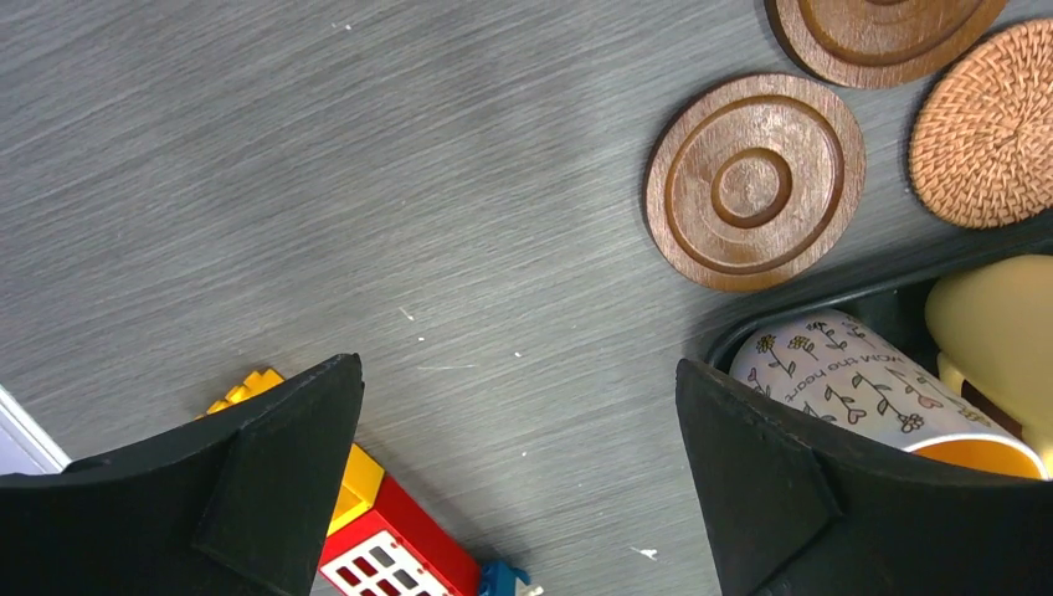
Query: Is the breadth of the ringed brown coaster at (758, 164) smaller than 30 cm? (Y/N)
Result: Y
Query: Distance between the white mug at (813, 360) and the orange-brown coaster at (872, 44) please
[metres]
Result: Measured in 3D, the distance from the white mug at (813, 360) to the orange-brown coaster at (872, 44) is 0.148 m.
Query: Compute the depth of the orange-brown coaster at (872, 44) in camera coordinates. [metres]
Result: The orange-brown coaster at (872, 44) lies at roughly 0.242 m from the camera.
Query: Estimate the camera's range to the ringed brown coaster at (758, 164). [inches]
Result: Looking through the camera, the ringed brown coaster at (758, 164) is about 10.6 in away.
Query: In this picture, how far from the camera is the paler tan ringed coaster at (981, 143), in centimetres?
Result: Along the camera's viewing axis, the paler tan ringed coaster at (981, 143) is 26.4 cm out.
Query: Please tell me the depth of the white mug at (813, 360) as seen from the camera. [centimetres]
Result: The camera is separated from the white mug at (813, 360) by 25.5 cm.
